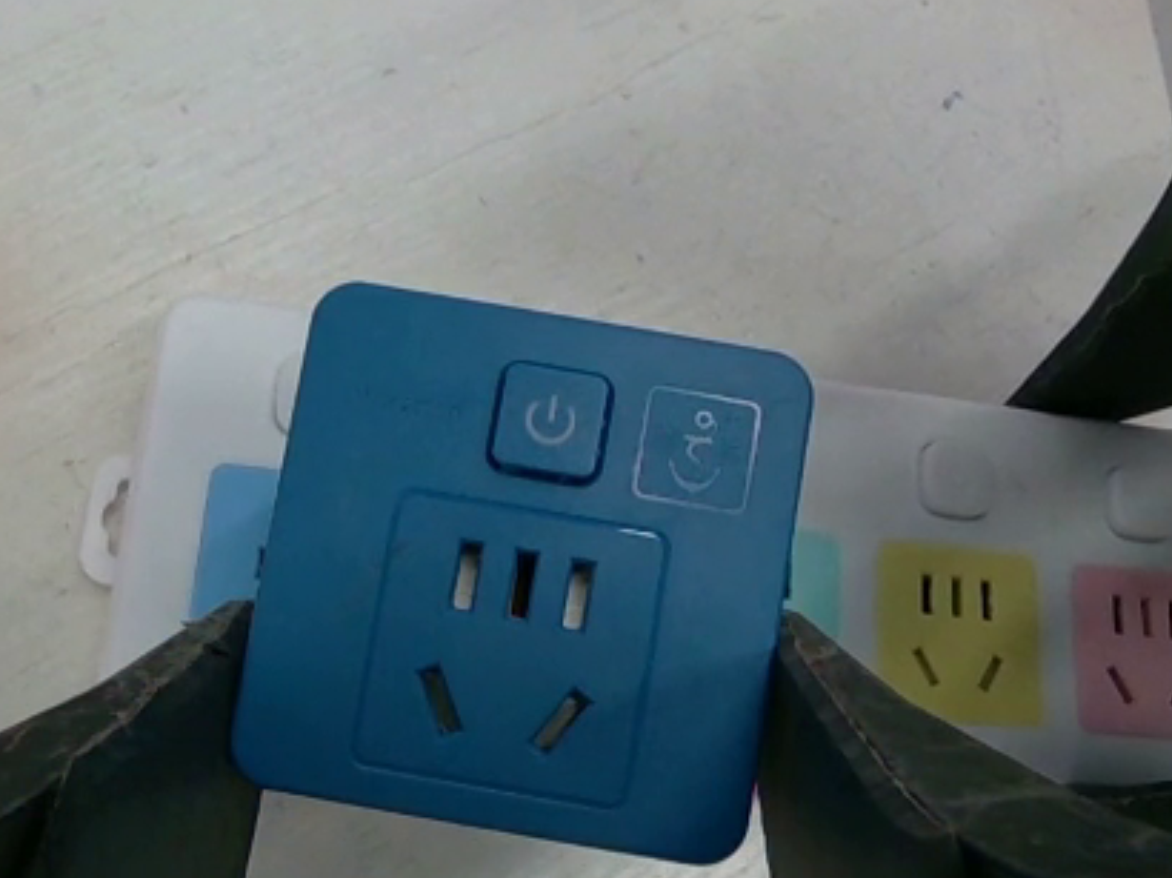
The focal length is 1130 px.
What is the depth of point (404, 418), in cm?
13.0
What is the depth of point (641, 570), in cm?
12.8
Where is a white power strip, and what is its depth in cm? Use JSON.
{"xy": [1130, 604], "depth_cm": 22.4}
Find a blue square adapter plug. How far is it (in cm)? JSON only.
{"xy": [521, 599], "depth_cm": 13.0}
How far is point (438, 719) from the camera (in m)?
0.13
